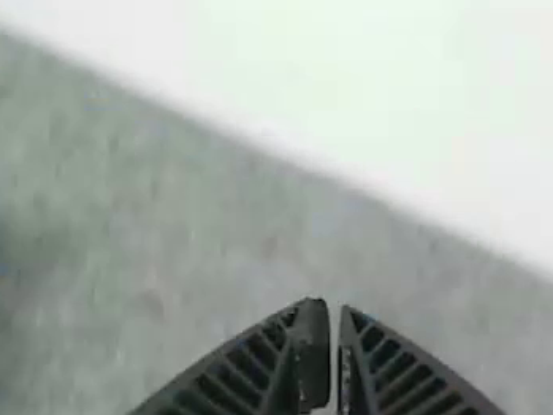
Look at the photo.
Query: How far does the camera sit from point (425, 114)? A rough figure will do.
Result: 33 cm
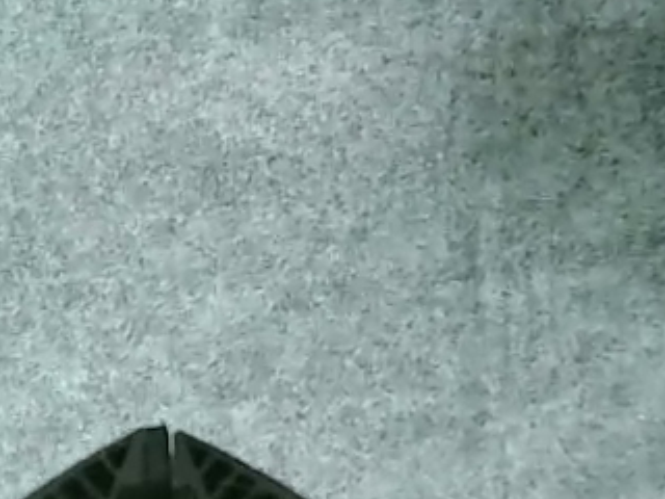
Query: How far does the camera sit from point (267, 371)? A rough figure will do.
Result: 25 cm
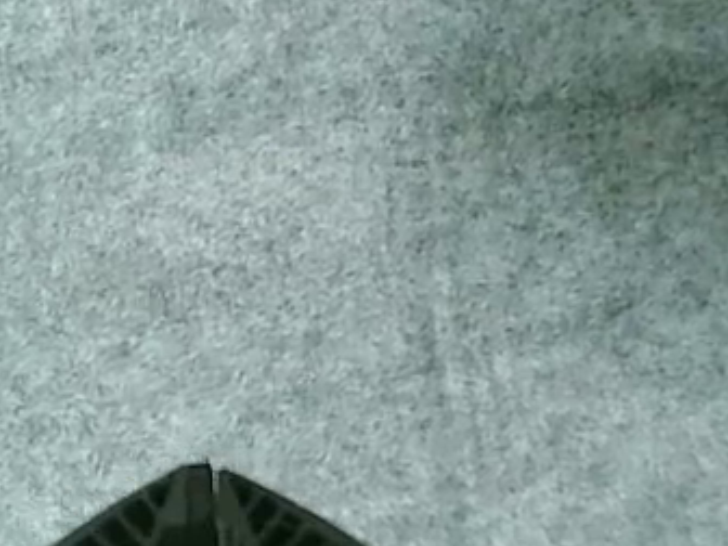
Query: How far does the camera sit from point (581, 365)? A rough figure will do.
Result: 23 cm
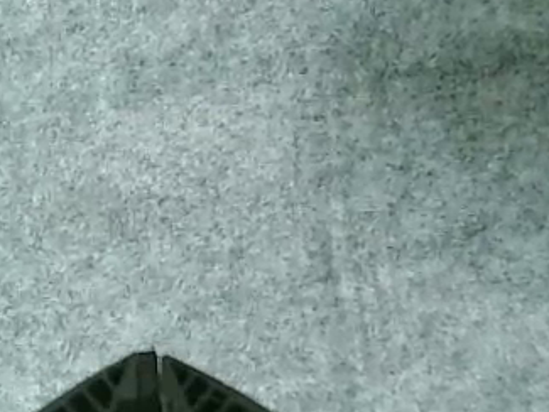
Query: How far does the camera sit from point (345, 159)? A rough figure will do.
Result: 23 cm
